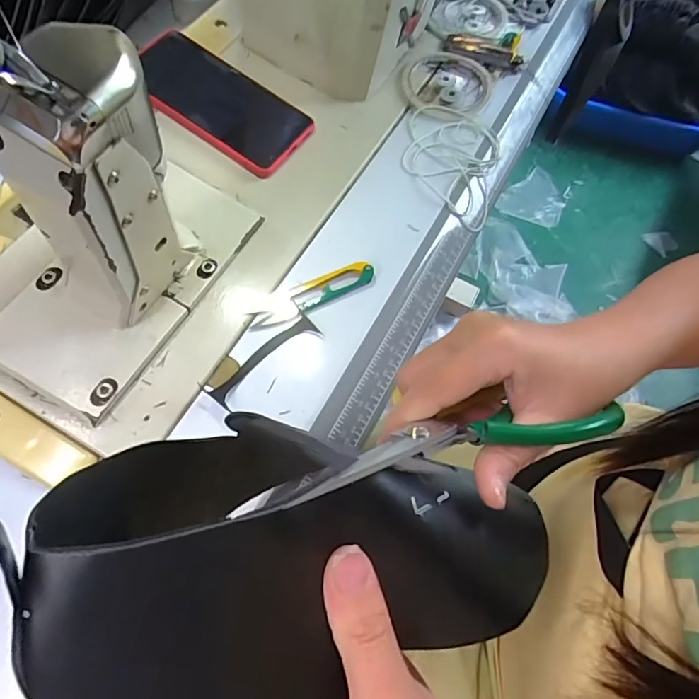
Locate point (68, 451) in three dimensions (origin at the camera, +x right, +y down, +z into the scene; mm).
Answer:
(-182, 65, 315)

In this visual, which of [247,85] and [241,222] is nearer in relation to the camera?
[241,222]

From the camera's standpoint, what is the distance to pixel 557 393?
0.734 feet

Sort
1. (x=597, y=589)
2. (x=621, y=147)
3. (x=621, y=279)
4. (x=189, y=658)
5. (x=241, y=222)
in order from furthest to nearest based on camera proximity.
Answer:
1. (x=621, y=147)
2. (x=621, y=279)
3. (x=241, y=222)
4. (x=597, y=589)
5. (x=189, y=658)

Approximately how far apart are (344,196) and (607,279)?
111.1cm

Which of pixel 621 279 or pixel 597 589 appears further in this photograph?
pixel 621 279

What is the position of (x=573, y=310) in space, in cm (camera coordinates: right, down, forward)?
(56.9, -10.3, 124.2)

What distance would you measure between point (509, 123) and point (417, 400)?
373mm

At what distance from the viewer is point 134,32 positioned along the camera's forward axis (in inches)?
20.21

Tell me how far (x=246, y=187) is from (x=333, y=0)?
16.0 centimetres

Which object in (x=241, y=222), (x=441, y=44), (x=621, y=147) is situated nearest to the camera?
(x=241, y=222)

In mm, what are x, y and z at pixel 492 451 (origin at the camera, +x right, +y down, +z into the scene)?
(61, 43, 214)

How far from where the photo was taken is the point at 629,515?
33.0 cm

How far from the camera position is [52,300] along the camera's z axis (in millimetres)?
332

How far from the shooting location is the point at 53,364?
321mm

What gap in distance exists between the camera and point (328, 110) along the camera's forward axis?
437 millimetres

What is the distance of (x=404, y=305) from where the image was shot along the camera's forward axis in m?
0.386

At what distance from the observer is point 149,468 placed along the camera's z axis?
0.720 feet

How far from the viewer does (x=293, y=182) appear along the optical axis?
407 mm

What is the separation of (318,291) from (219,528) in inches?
10.03

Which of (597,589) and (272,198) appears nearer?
(597,589)

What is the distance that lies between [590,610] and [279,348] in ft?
0.841

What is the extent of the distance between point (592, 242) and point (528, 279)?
22.7 cm
